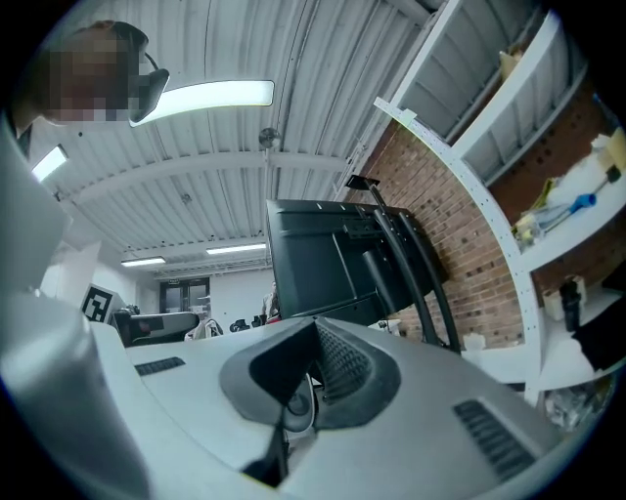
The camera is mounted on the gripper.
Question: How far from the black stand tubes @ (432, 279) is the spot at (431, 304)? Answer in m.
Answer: 0.681 m

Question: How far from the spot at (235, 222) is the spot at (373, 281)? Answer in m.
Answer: 2.703 m

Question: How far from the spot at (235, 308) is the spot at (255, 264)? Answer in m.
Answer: 1.503 m

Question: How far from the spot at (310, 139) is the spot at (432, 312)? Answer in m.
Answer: 2.264 m

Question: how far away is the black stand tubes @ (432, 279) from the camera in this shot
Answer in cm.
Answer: 63.5 cm

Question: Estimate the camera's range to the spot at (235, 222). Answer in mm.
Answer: 2581 mm

